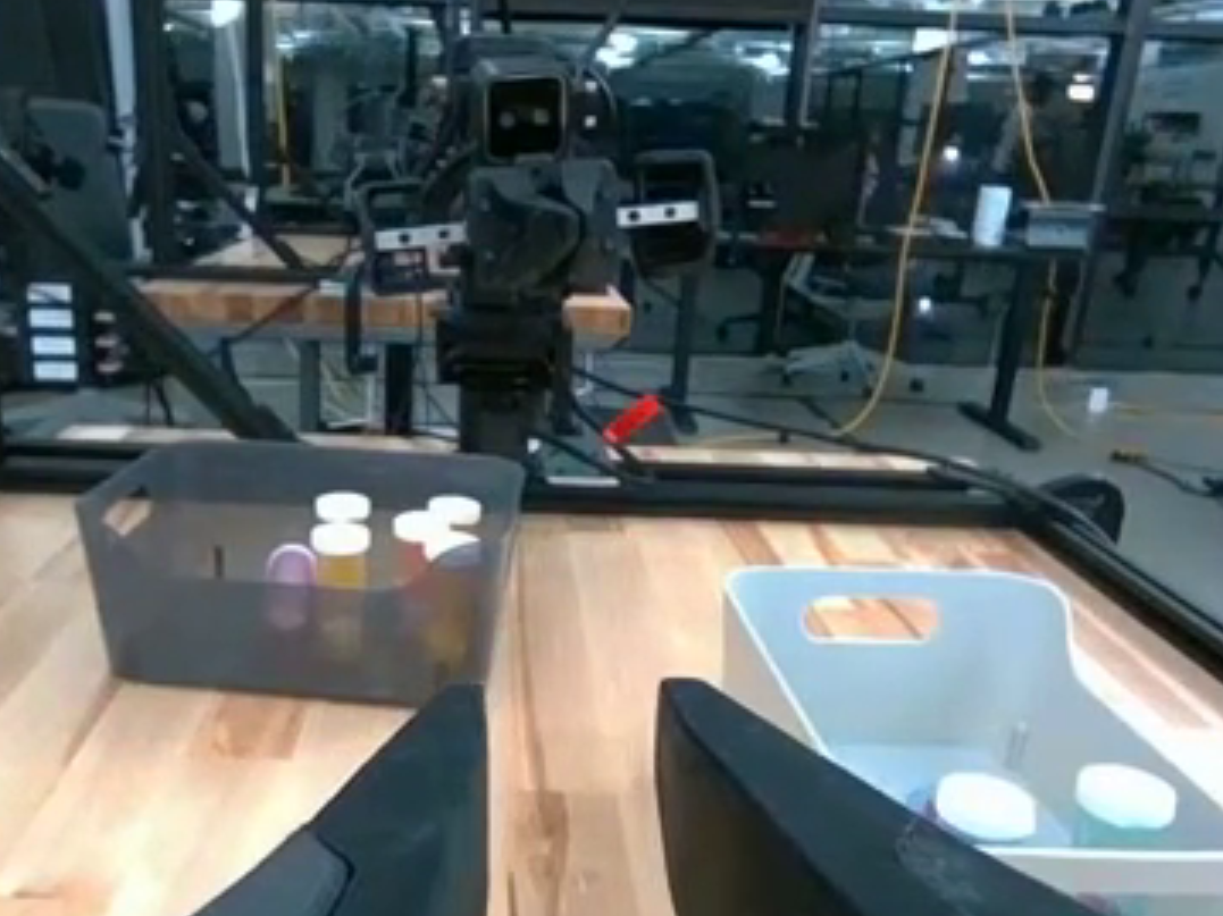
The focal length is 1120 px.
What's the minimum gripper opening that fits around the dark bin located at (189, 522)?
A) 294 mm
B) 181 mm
B
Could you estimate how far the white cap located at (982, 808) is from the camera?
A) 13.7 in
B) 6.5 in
A
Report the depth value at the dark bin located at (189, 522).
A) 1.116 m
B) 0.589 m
B
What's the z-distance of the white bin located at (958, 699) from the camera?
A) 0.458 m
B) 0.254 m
A
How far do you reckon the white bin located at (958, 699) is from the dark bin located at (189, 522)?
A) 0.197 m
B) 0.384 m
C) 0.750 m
B
